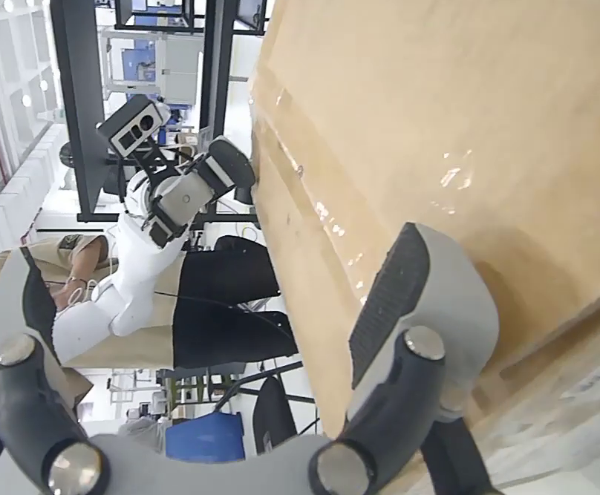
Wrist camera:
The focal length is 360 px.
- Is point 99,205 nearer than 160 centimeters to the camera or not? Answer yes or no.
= yes
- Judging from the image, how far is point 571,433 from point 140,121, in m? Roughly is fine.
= 0.39
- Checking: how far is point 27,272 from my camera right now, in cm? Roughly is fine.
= 9
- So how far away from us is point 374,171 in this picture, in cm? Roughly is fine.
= 16
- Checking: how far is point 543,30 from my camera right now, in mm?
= 99
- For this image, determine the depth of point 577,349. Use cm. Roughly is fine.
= 10
